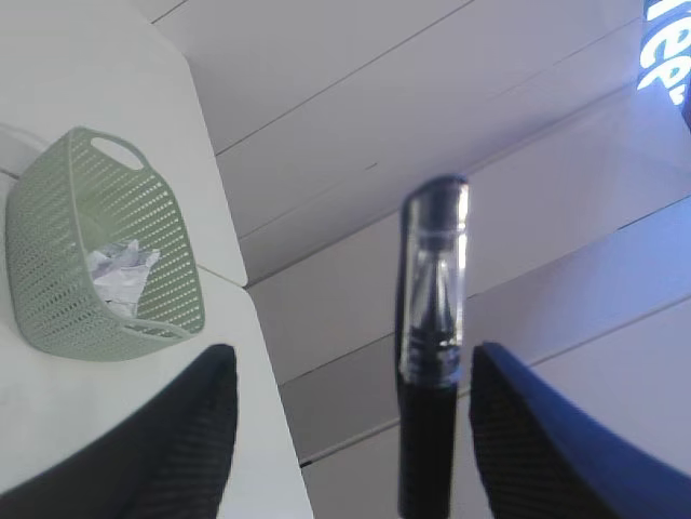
Please give the horizontal and the vertical move that line up the jaws with the pen at [432, 325]. Give it in millimeters.
12 mm to the right; 28 mm up
